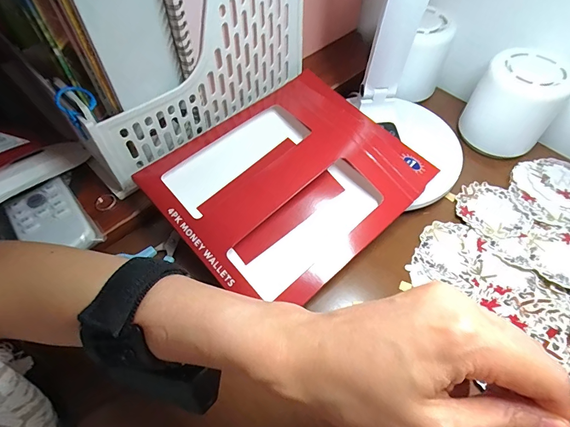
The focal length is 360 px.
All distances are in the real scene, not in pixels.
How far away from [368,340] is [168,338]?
9.5 cm

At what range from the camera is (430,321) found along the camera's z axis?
0.145 metres

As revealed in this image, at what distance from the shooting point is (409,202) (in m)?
0.335

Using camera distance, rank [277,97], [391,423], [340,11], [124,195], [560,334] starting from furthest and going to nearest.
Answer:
[340,11] → [277,97] → [124,195] → [560,334] → [391,423]

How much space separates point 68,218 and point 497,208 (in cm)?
42.3

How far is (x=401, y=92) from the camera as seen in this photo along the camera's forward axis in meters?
0.445

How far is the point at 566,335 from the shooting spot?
0.960 ft

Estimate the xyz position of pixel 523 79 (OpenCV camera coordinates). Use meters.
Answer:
(0.241, -0.136, 0.361)

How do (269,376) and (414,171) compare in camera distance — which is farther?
(414,171)

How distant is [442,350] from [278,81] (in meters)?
0.369

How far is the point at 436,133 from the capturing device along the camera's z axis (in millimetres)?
406

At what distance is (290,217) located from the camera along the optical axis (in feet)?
1.091

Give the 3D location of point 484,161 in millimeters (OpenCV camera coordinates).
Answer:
(230, -60, 413)

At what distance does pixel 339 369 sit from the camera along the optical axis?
0.496ft

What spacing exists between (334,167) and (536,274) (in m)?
0.206

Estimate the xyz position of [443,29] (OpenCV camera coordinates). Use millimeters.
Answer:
(184, -214, 415)

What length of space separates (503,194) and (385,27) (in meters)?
0.214

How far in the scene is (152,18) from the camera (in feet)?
0.950

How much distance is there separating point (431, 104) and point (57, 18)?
0.434m

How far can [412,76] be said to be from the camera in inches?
17.12

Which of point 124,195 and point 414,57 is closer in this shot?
point 124,195

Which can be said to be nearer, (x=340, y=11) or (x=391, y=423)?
(x=391, y=423)

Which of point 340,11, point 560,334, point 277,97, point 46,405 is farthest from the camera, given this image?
point 340,11
